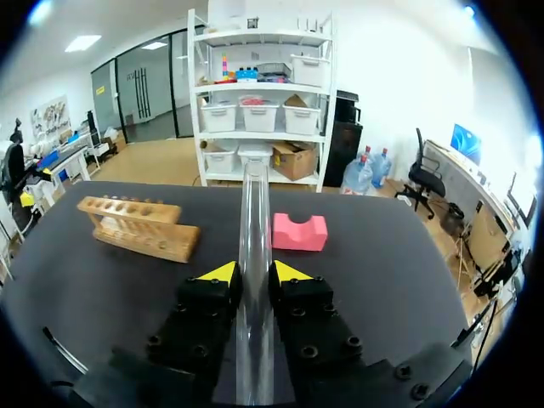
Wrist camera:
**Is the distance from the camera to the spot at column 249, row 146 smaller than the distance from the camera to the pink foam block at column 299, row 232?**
no

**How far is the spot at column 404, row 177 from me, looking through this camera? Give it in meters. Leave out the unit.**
1.954

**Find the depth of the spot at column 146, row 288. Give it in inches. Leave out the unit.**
7.8

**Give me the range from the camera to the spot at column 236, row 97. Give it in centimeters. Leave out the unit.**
164.3

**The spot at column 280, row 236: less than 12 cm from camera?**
no

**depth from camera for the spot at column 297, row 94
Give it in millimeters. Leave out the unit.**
1549

